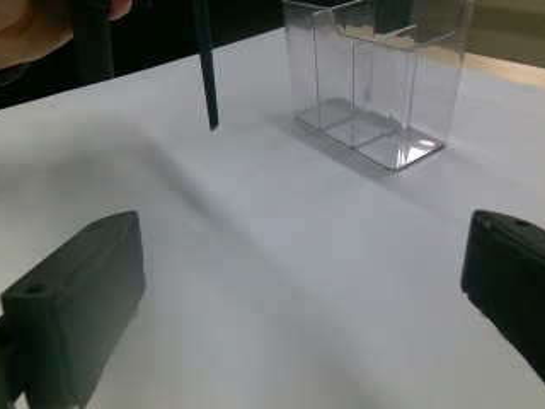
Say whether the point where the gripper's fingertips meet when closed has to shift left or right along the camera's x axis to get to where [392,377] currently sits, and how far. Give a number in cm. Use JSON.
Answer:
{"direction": "right", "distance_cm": 4.0}

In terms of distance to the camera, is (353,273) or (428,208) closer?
(353,273)

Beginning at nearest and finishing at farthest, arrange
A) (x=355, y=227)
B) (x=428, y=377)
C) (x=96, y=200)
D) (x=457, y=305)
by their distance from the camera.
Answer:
(x=428, y=377) < (x=457, y=305) < (x=355, y=227) < (x=96, y=200)

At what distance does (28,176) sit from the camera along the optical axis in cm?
31.8

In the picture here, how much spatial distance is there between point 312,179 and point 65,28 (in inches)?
7.80

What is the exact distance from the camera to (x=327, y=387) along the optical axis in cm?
14.9

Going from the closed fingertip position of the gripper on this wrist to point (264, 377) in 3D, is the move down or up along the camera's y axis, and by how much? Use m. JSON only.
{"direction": "down", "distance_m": 0.065}

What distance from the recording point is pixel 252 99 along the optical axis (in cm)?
38.6

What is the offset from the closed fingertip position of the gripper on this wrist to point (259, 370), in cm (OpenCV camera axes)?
(-1.4, 6.3, 4.6)

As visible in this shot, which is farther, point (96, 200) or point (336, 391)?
point (96, 200)

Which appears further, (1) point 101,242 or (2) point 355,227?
(2) point 355,227

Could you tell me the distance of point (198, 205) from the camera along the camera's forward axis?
0.256 m

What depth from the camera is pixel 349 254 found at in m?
0.204

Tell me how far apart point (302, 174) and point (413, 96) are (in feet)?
0.292

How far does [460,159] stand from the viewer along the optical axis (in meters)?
0.260

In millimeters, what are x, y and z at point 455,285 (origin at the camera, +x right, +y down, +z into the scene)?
(89, 39, 179)

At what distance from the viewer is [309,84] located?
0.298 meters

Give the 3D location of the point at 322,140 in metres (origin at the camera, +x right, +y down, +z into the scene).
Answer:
(0.041, -0.052, 0.303)

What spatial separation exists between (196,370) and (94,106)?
36.9 centimetres

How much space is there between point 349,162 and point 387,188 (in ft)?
0.129

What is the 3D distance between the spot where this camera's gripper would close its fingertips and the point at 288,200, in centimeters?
13.7

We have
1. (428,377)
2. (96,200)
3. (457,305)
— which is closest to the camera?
(428,377)

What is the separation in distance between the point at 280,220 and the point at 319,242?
3.2 centimetres

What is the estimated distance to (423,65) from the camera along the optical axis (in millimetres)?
219

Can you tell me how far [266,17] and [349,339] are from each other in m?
0.717

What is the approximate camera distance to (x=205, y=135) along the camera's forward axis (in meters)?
0.336

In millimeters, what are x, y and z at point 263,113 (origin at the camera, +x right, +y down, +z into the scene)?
(-9, -88, 357)
